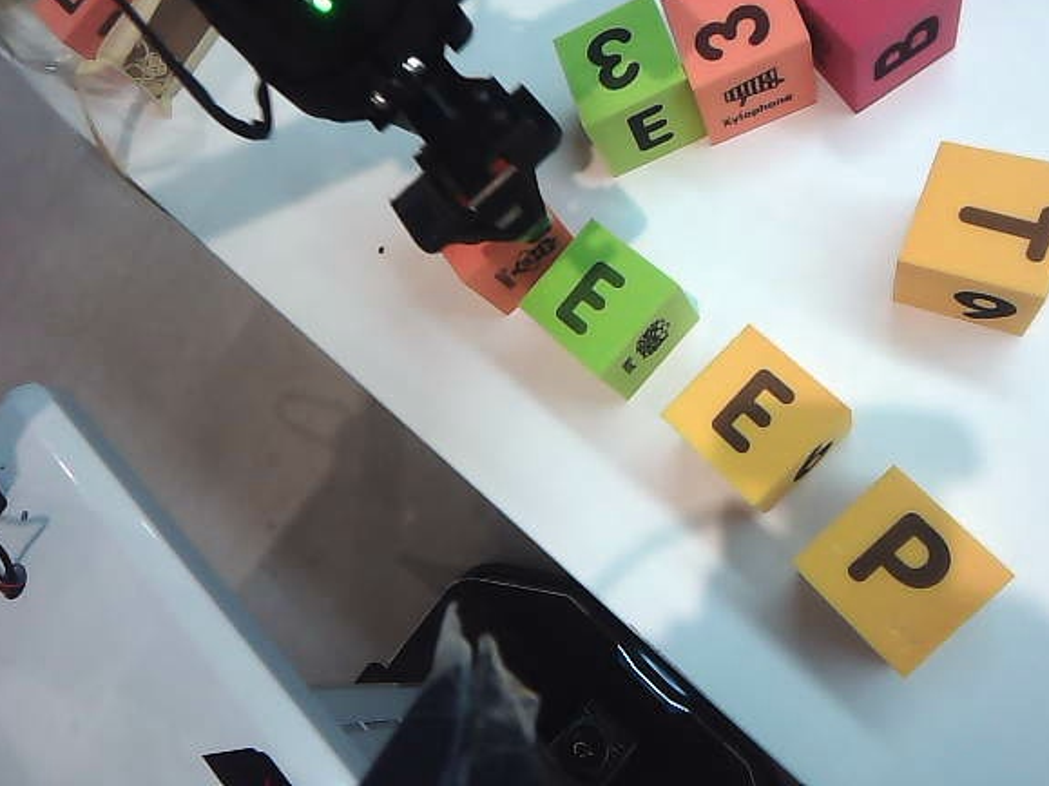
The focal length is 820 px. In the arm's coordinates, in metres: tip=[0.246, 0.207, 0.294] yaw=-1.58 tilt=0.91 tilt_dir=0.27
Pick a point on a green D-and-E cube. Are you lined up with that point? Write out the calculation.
Green D-and-E cube: at (604, 301)
Where the gripper would land if lowered straight down: (754, 636)
Offset right in the image: about -0.047 m
Offset up in the image: about 0.130 m
Image right, in the arm's axes = (cos(yaw), sin(yaw)) = (cos(-1.58), sin(-1.58)) = (-0.009, -1.000)
Image up, in the arm's axes = (-sin(yaw), cos(yaw)) = (1.000, -0.009)
Move = offset right * image right + offset up * image up = -0.047 * (-0.009, -1.000) + 0.130 * (1.000, -0.009) = (0.130, 0.046) m
Goal = tip + move = (0.246, 0.207) + (0.130, 0.046) = (0.376, 0.253) m
Length of the move = sqrt(0.130^2 + 0.046^2) = 0.138 m
Lined up (within 0.02 m)? 0.138 >= 0.02, so no
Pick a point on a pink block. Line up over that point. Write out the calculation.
Pink block: at (738, 26)
Where the gripper would land if lowered straight down: (754, 636)
Offset right in the image: about 0.014 m
Offset up in the image: about 0.246 m
Image right, in the arm's axes = (cos(yaw), sin(yaw)) = (cos(-1.58), sin(-1.58)) = (-0.009, -1.000)
Image up, in the arm's axes = (-sin(yaw), cos(yaw)) = (1.000, -0.009)
Move = offset right * image right + offset up * image up = 0.014 * (-0.009, -1.000) + 0.246 * (1.000, -0.009) = (0.246, -0.016) m
Goal = tip + move = (0.246, 0.207) + (0.246, -0.016) = (0.492, 0.191) m
Length of the move = sqrt(0.246^2 + (-0.016)^2) = 0.247 m
Lined up to begin with (within 0.02 m)? 0.247 >= 0.02, so no
